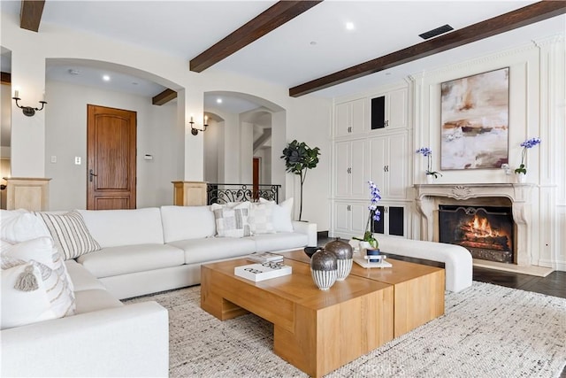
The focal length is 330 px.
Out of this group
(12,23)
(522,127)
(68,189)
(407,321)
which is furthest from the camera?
(68,189)

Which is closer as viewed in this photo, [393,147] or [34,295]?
[34,295]

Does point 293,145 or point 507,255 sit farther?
point 293,145

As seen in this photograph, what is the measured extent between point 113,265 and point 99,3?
2.66 m

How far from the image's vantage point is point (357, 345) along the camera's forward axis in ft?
6.08

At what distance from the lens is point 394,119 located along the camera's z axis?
577 cm

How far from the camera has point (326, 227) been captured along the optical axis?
22.6 feet

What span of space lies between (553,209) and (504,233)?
0.65 meters

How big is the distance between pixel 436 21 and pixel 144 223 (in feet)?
12.7

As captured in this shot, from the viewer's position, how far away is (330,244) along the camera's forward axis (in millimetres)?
2240

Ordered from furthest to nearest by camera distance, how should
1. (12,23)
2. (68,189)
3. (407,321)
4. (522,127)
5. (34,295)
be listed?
(68,189), (522,127), (12,23), (407,321), (34,295)

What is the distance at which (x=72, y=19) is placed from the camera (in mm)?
3742

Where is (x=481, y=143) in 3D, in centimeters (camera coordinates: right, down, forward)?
(279, -63, 465)

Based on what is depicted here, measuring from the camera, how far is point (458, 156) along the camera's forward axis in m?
4.89

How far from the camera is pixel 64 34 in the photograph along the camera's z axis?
3.91 meters

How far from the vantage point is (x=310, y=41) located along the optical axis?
13.9ft

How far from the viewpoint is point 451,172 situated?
4.98m

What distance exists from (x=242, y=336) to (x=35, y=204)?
308 cm

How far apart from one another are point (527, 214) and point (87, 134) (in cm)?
700

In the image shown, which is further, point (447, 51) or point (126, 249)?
point (447, 51)

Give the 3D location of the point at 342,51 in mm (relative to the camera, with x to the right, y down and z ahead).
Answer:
(823, -1890, 4562)

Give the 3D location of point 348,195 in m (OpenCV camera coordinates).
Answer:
(1.28, 0.12, 6.52)

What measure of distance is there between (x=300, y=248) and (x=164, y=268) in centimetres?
176
